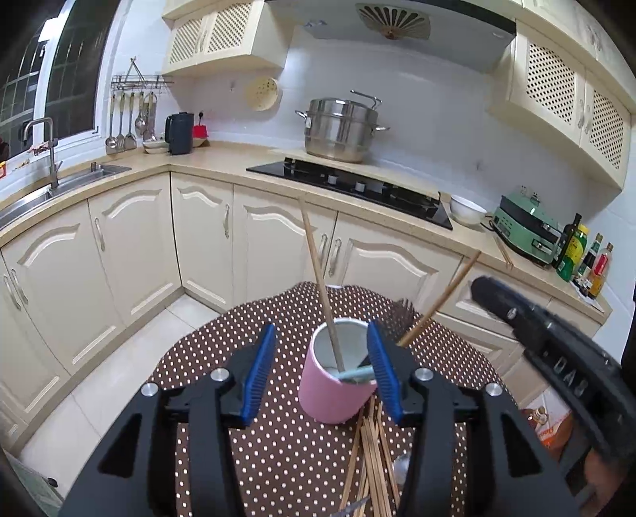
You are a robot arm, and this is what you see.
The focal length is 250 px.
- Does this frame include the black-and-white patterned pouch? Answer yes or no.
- no
- Could you check which is nearer to the camera, the spot at 130,286 or the spot at 192,97?
- When the spot at 130,286 and the spot at 192,97 are compared by distance to the camera, the closer is the spot at 130,286.
- Where in the image do you see a pink cup, and how far from the camera (in centimeters)?
- 336,392, 20.0 centimeters
- Is the separation between the spot at 266,314 and the camera under 60 centimeters? Answer yes or no.
- yes
